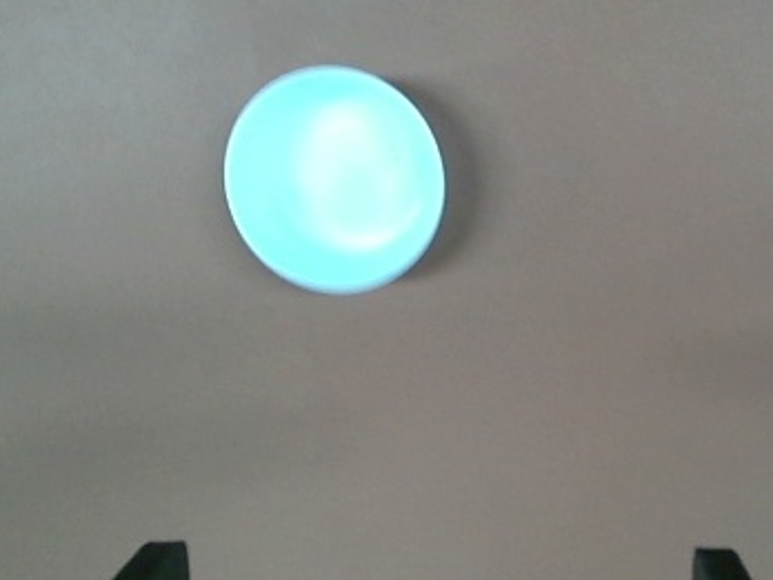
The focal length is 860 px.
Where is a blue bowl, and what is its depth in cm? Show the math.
Position in the image: (334, 178)
Opposite edges: (253, 97), (416, 261)
Span in the image = √((416 − 253)² + (261 − 97)²) = 231 px
Physical span ≈ 12.4 cm
Distance from the camera = focal length × physical span ÷ span in the image = 860 × 12.4 ÷ 231 = 46.2 cm
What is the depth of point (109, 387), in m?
0.540
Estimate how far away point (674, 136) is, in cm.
48.9
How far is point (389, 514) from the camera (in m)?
0.547
